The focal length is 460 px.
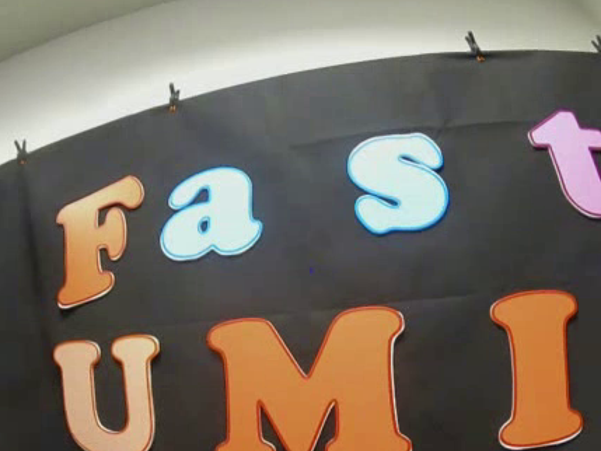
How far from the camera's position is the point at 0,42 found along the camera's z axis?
6.343 feet

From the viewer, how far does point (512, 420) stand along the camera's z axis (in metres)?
0.615

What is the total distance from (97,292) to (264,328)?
0.398 m

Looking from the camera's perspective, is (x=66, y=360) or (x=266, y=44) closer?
(x=66, y=360)

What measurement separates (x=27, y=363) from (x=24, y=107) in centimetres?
151.1

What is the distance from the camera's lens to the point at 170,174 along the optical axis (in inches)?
39.79

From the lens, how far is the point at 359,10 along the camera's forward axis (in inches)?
65.09

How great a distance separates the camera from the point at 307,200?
35.01 inches

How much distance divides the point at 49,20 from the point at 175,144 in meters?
1.697

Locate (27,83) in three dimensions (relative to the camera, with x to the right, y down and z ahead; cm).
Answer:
(-128.4, -89.9, 189.1)

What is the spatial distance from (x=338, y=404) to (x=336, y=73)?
2.755 ft

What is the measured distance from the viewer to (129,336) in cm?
83.2

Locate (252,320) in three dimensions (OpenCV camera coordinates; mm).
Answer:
(-83, 190, 788)

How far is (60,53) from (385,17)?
5.019 feet

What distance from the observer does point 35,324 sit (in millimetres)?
907

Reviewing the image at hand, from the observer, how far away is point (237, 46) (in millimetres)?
1653

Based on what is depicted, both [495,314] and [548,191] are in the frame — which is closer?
[495,314]

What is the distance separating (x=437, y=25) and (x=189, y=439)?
68.93 inches

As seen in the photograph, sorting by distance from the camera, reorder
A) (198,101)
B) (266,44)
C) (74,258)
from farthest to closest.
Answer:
(266,44) → (198,101) → (74,258)

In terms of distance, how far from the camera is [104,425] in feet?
2.488

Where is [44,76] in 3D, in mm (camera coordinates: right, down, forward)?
(-1179, -913, 1880)

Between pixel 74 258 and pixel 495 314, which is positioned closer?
pixel 495 314

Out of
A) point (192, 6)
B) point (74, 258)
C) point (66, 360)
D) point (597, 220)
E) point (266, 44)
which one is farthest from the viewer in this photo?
point (192, 6)
